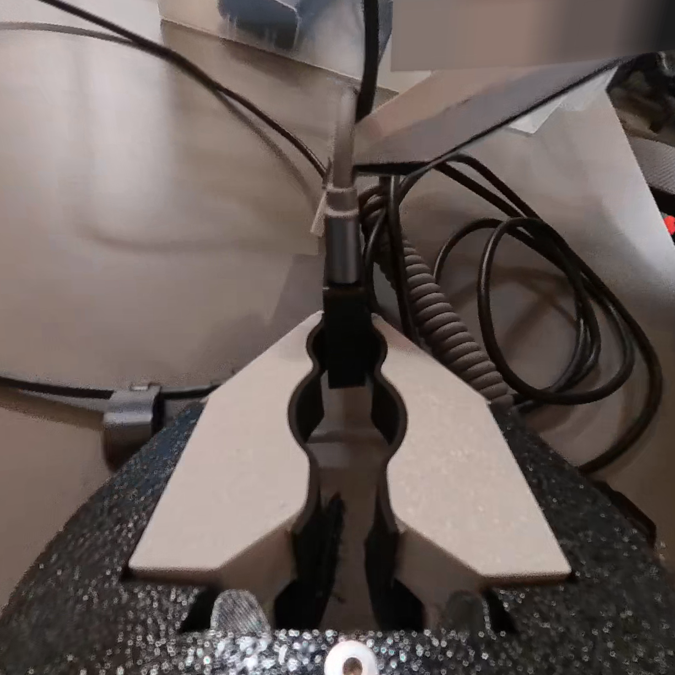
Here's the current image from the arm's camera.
Input: From where this photo was taken, how far away is the grey barrel plug at <341, 245>? Tell me briefly.
Output: About 10.8 cm from the camera.
Input: Tell me the distance between the grey barrel plug at <341, 245> and the spot at pixel <622, 233>. Tell me briefly.
Output: Just about 28.7 cm.
Input: how far away is the spot at pixel <356, 447> from the camera in this shot
Tell me briefly.
Output: 16.7 cm.
Input: Estimate the distance from the camera to the spot at pixel <358, 432>. Tell me briefly.
Output: That's 17.1 cm.
Input: Is distance camera to the spot at pixel <601, 190> smaller than 59 cm? Reply YES or NO.
Output: YES
